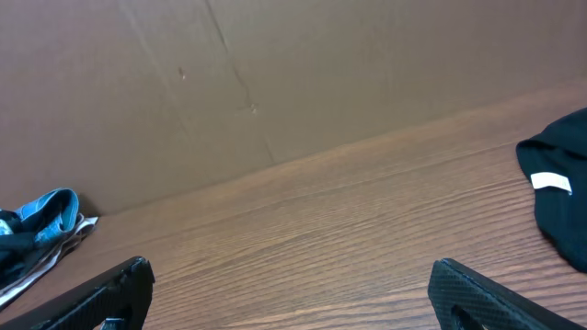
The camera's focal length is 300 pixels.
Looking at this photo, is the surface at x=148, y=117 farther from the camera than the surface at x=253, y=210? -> Yes.
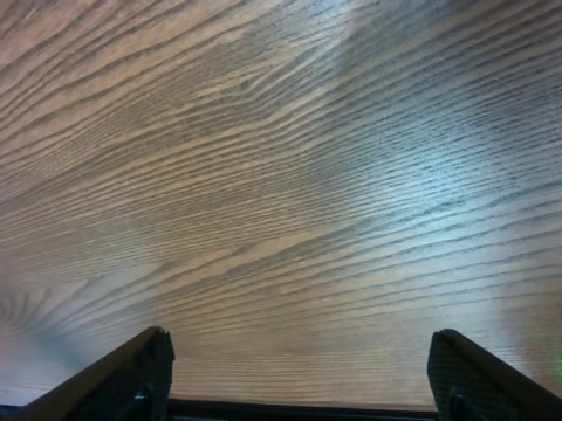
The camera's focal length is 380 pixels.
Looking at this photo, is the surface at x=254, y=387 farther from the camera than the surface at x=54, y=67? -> Yes.
